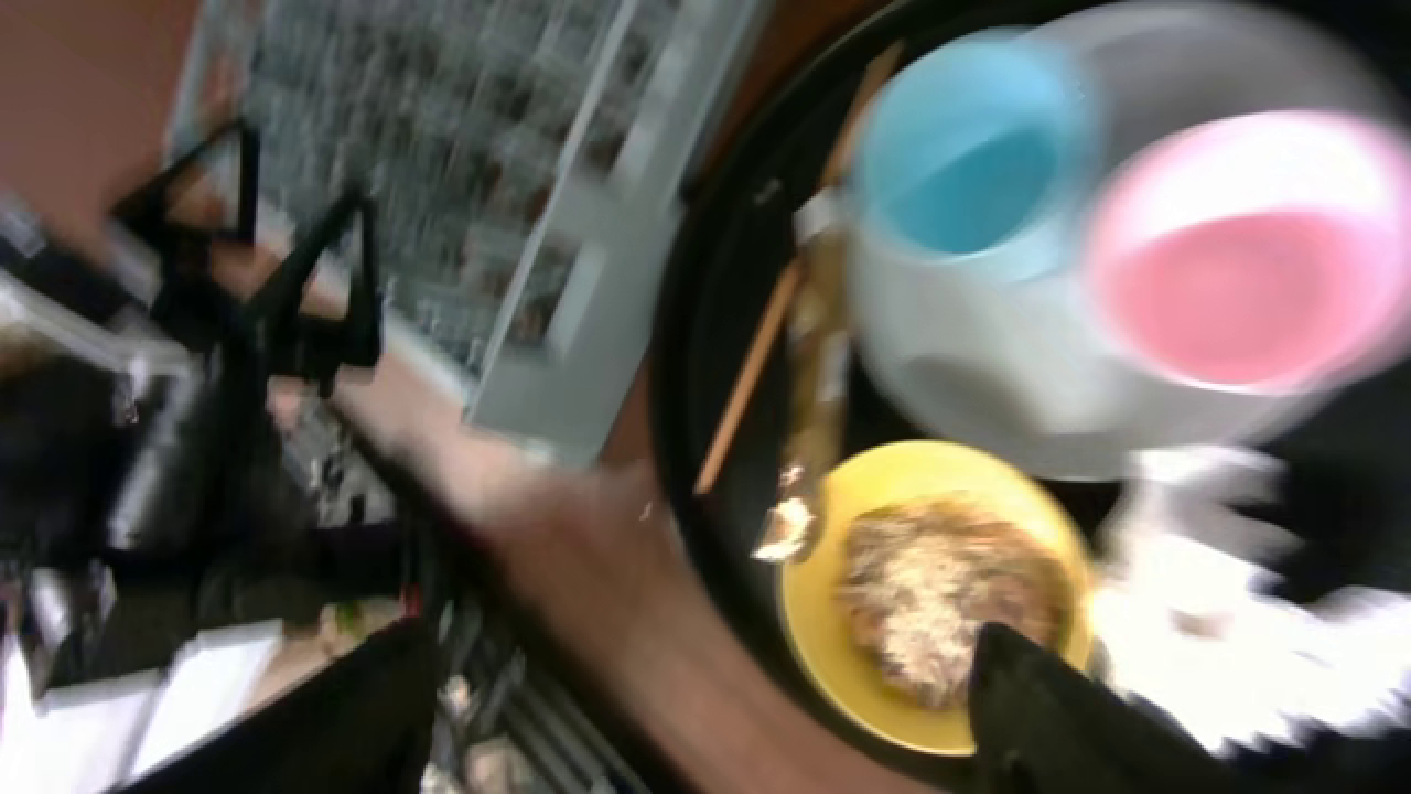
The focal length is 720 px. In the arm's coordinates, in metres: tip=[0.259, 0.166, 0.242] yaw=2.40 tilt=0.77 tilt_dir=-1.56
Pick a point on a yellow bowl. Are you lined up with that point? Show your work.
Yellow bowl: pixel (913, 470)
Spot straight below the gripper: (1018, 535)
Offset right in the picture ≈ -0.039 m
Offset up in the picture ≈ 0.026 m
Picture right, in the arm's axes = (cos(yaw), sin(yaw)) = (cos(2.40), sin(2.40)) = (-0.737, 0.675)
Picture up, in the arm's axes = (-sin(yaw), cos(yaw)) = (-0.675, -0.737)
Move = offset right × picture right + offset up × picture up = -0.039 × (-0.737, 0.675) + 0.026 × (-0.675, -0.737) = (0.011, -0.045) m
New position = tip + move = (0.259, 0.166) + (0.011, -0.045) = (0.270, 0.121) m
Length of the move = √(0.011² + (-0.045)²) = 0.046 m
Lined up (within 0.02 m)? 0.046 ≥ 0.02, so no
